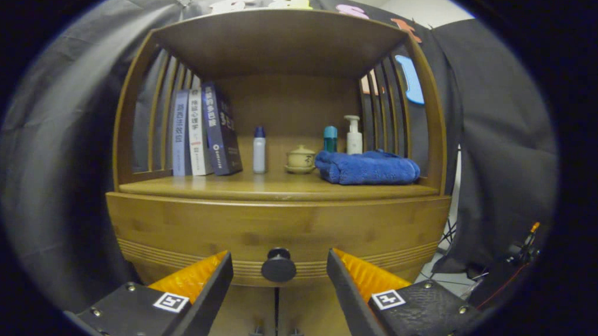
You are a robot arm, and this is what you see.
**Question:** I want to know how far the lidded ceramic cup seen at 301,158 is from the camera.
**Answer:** I'd say 18.9 inches.

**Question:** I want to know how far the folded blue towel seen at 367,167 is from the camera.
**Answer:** I'd say 11.8 inches.

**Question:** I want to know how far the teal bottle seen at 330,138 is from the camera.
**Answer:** I'd say 19.9 inches.

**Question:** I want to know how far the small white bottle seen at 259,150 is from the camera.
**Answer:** I'd say 19.1 inches.

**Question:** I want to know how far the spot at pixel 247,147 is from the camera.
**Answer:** I'd say 22.7 inches.

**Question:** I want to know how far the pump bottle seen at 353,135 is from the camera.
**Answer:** I'd say 20.4 inches.

